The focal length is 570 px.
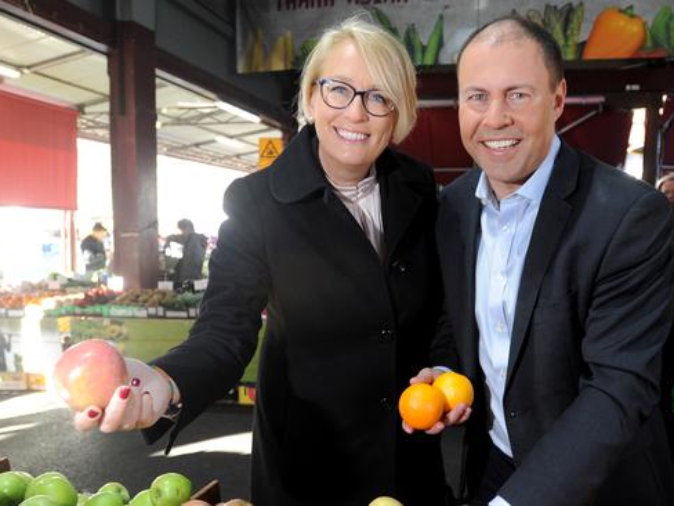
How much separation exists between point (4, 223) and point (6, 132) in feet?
21.1

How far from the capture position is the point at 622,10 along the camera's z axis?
5773 mm

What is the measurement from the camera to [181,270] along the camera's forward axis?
26.0ft

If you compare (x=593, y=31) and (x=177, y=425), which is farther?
(x=593, y=31)

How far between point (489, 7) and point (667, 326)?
19.3ft

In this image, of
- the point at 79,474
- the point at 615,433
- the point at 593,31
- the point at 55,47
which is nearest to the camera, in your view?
the point at 615,433

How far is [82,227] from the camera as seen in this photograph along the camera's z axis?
1781cm

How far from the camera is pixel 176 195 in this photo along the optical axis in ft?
78.3

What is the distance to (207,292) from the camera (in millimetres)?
1405

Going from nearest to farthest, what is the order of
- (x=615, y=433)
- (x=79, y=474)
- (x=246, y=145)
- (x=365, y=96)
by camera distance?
(x=615, y=433) → (x=365, y=96) → (x=79, y=474) → (x=246, y=145)

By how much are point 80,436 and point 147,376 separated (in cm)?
408

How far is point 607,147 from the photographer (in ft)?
28.4

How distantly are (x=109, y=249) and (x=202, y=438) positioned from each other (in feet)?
38.6

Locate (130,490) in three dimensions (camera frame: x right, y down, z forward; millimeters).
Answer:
(-1237, 1426, 3519)

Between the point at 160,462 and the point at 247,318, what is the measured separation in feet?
9.90

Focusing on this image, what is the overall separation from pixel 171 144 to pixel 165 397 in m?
15.1

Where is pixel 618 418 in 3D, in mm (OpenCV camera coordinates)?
(541, 318, 1064)

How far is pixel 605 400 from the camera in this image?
1071mm

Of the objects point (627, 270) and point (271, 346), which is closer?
point (627, 270)

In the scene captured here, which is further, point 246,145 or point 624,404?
point 246,145

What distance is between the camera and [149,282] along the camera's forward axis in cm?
590

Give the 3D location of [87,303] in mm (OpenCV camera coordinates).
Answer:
(-2306, 468, 5457)

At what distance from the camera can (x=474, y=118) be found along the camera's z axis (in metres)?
1.24
